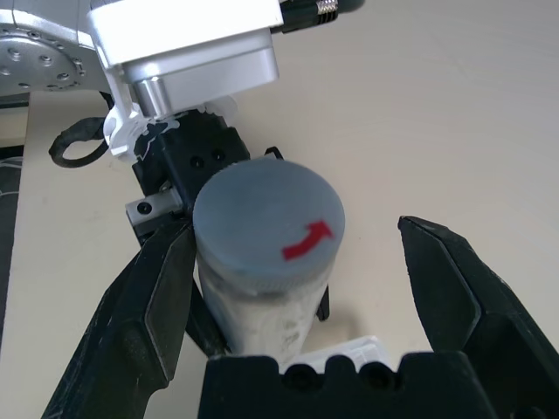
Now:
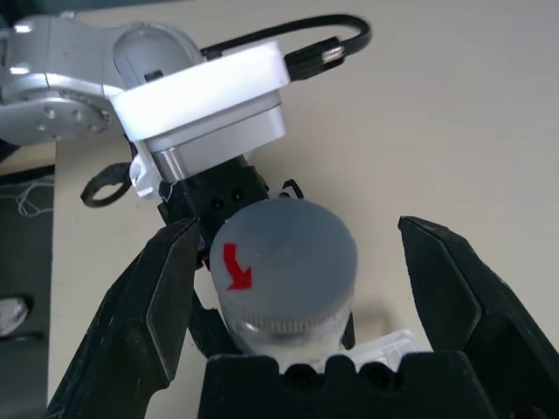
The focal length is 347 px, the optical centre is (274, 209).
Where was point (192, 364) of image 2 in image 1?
hidden
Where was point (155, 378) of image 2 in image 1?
on the gripper
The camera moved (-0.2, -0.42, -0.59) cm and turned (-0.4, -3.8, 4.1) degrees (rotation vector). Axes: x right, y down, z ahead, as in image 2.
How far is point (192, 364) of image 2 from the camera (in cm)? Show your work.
Match in image 1: hidden, so can't triangulate
Depth by eye ≈ 26.3 cm
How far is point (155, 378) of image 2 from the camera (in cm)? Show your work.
Match in image 1: it moves with the camera, so can't triangulate
Depth by eye ≈ 8.3 cm
